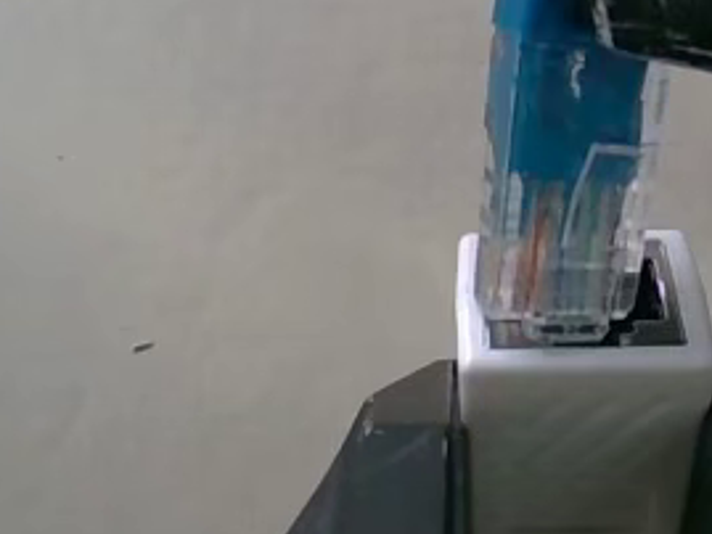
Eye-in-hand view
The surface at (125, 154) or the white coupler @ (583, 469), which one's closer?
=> the white coupler @ (583, 469)
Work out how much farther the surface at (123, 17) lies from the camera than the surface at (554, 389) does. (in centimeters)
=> 5.7 cm
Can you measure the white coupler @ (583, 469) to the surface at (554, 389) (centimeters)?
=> 0.9 cm
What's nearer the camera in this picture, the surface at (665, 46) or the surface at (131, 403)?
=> the surface at (665, 46)
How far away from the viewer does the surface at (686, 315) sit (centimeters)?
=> 8.0 cm
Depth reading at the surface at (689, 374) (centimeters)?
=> 7.7 cm
